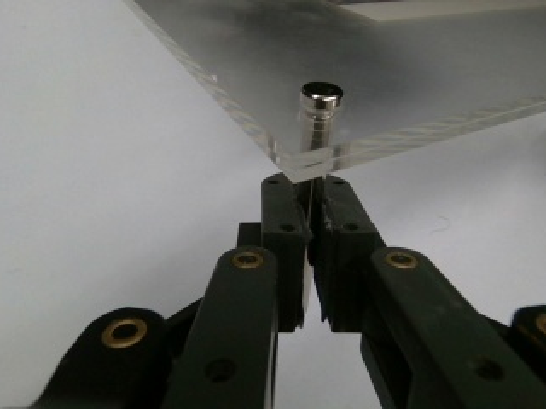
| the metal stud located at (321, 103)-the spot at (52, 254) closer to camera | metal stud located at (321, 103) |
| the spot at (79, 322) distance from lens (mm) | 133 |
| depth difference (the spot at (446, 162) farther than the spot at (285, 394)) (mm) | 88 |
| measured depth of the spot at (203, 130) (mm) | 200 |
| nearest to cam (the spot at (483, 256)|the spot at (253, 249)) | spot at (253, 249) |
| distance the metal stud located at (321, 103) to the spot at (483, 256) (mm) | 145 |
